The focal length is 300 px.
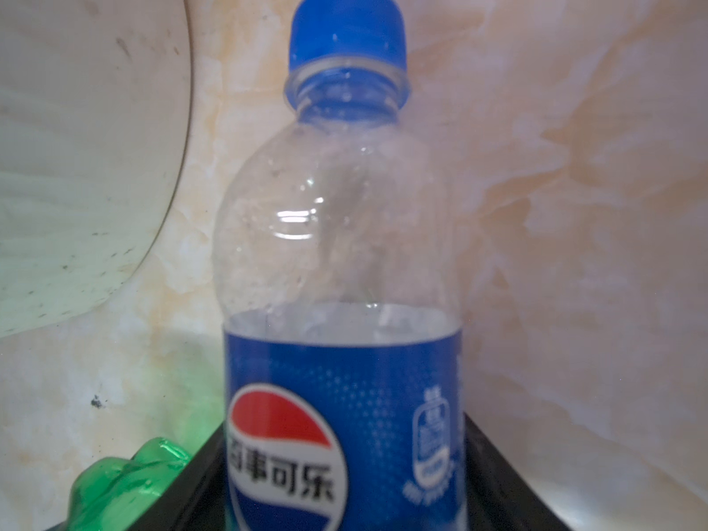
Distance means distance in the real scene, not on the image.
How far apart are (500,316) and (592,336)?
0.023 m

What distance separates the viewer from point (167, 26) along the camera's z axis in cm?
10.9

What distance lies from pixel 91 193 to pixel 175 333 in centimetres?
6.5

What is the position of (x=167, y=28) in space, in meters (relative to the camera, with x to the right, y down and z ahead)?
(-0.072, -0.086, 0.109)

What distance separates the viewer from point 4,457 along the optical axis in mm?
192

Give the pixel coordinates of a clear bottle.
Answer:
(342, 257)

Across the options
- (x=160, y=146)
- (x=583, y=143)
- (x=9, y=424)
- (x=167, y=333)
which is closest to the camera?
(x=583, y=143)

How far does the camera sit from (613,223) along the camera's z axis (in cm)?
8.2

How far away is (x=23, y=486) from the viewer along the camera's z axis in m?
0.187

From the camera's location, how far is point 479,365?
96 mm

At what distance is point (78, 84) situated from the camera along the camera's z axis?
84 mm

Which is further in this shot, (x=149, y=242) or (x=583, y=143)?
(x=149, y=242)

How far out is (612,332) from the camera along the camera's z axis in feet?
0.277

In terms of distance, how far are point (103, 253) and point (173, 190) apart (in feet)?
0.118

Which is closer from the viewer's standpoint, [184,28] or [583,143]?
[583,143]

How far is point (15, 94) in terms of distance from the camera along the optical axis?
0.237 ft

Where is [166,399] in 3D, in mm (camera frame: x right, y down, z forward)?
(-89, 59, 141)

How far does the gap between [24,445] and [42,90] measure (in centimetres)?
21.9
